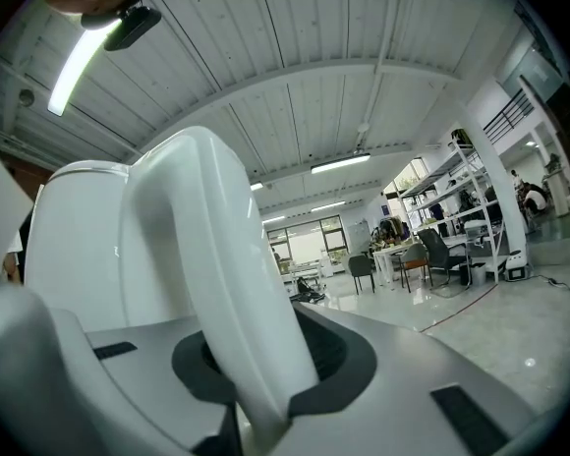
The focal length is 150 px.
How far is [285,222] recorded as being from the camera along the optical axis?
5705 mm

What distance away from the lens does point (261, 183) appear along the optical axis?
2.976 meters

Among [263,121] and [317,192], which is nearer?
[263,121]

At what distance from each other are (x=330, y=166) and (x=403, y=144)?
210.7 centimetres

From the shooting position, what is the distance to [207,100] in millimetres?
1322

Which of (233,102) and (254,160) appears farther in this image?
(254,160)

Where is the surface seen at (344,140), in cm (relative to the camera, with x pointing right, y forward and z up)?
(116.1, 259.5, 171.4)

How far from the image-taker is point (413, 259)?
2087mm

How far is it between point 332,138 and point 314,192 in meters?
2.281

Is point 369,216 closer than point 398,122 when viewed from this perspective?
No

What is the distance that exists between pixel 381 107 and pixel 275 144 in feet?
6.399

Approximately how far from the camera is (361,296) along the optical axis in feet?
8.915

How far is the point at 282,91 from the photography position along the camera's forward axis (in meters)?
1.554

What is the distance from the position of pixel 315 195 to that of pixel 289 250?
2.164 metres

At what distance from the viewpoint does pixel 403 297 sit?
77.48 inches

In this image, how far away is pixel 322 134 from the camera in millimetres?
2401

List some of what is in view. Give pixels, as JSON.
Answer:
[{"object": "curved white handle", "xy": [222, 276]}]

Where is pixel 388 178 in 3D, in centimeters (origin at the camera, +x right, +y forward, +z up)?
(336.6, 423.0, 162.0)
